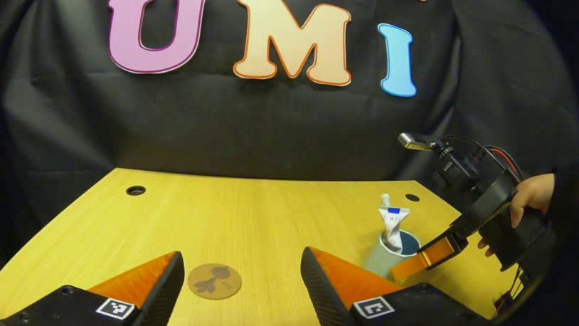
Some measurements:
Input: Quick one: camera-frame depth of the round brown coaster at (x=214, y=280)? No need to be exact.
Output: 0.31 m
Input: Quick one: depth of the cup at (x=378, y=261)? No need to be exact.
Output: 0.32 m
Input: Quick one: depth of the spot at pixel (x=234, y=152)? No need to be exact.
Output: 0.66 m
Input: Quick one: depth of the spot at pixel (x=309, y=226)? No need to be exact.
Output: 0.52 m
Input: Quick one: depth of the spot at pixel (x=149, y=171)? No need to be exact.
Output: 0.63 m
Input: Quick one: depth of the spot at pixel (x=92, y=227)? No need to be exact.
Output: 0.33 m
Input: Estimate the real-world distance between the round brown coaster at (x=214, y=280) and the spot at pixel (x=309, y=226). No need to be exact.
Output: 0.27 m
